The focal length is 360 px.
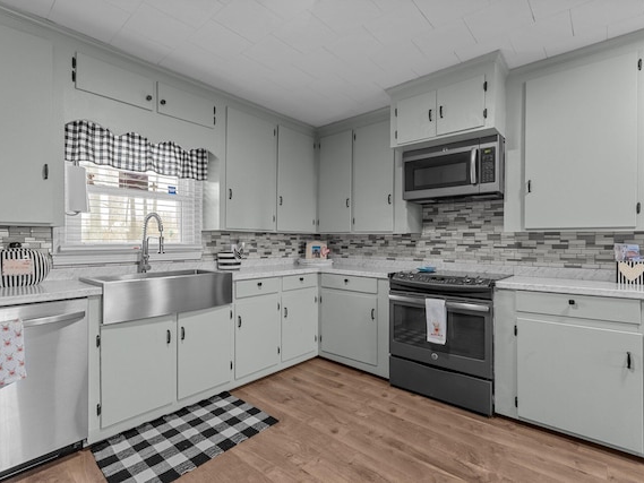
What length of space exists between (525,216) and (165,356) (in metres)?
2.67

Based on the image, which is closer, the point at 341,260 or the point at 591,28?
the point at 591,28

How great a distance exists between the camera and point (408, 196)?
3142 millimetres

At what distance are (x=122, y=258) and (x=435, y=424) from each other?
246cm

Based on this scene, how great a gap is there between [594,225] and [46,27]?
3603mm

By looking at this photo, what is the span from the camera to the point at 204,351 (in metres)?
2.57

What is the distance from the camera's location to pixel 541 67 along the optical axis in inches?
101

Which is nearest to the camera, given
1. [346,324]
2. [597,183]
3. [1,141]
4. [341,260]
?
[1,141]

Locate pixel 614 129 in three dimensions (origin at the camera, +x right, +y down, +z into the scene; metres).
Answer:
(1.85, -0.71, 2.30)

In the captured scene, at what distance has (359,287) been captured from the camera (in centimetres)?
320

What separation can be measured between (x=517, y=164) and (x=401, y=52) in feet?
3.87

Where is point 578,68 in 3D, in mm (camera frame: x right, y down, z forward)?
(1715, -1156, 2417)

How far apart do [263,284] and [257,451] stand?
4.22ft

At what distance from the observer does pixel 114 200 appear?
8.94 ft

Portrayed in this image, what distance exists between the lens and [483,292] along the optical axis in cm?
245

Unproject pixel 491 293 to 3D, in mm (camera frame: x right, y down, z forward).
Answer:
(1145, 352, 2439)

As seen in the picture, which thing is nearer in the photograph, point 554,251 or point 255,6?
point 255,6

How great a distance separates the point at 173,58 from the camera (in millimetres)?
2517

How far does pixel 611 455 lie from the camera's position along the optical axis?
6.62 feet

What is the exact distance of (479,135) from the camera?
8.87ft

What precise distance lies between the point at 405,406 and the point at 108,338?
2003 mm

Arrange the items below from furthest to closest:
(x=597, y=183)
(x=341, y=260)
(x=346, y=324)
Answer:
(x=341, y=260) → (x=346, y=324) → (x=597, y=183)
